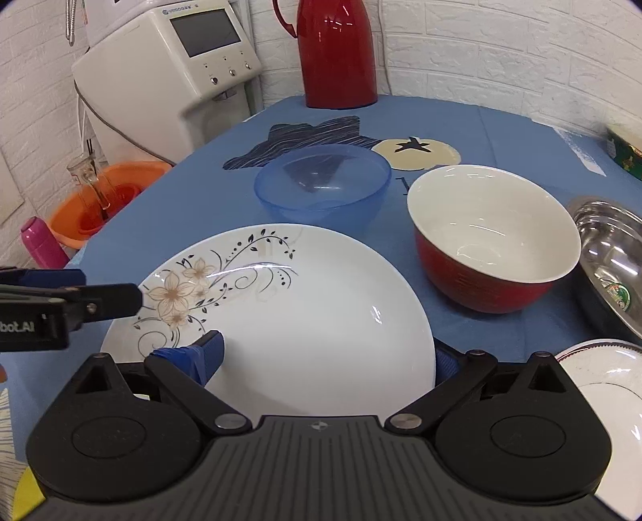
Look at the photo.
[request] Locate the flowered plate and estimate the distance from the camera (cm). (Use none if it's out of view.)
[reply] column 304, row 305, 15.6 cm
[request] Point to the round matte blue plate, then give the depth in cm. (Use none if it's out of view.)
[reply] none
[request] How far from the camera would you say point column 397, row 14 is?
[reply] 40.1 cm.
